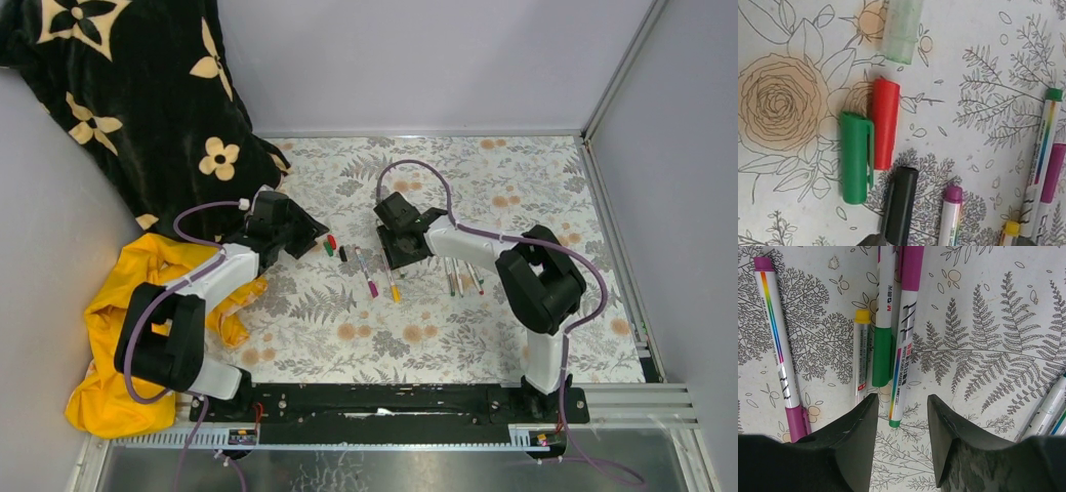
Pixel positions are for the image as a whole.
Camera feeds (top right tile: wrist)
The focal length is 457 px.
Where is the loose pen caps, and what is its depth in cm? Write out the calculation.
Pixel: (855, 157)
Opposite edges: (856, 114), (856, 204)
Size in the image = 204 - 114 = 90 px
True size ~ 4.1 cm
Depth = focal length * true size / size in the image = 457 * 4.1 / 90 = 20.8 cm
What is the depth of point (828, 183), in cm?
20.8
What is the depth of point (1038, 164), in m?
0.298
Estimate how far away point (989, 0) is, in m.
0.239
